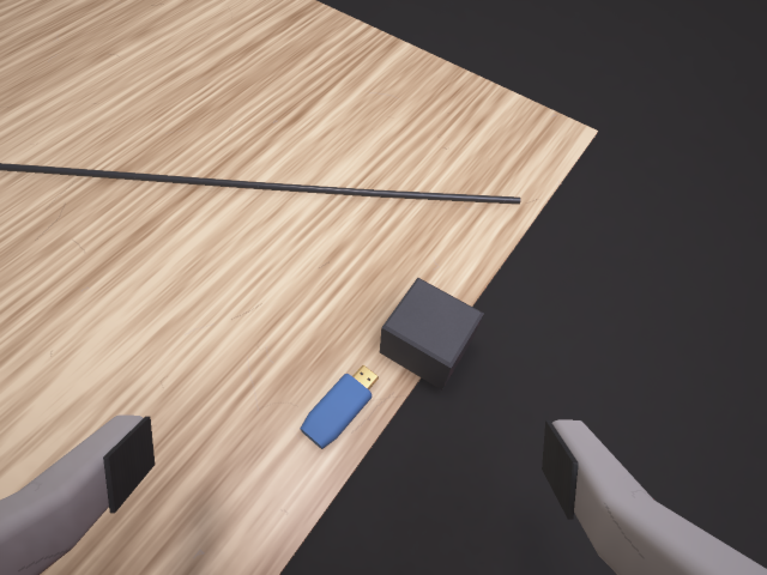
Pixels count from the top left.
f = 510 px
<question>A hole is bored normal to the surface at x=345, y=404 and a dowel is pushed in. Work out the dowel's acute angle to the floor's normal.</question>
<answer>1°</answer>
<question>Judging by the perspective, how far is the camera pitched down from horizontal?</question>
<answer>59°</answer>
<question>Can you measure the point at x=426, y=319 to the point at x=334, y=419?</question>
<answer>4.8 cm</answer>
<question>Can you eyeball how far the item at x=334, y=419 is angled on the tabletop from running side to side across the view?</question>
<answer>51°</answer>
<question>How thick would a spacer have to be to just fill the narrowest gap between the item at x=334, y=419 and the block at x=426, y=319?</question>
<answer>0.9 cm</answer>
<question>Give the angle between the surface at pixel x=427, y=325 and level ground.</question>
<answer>0°</answer>
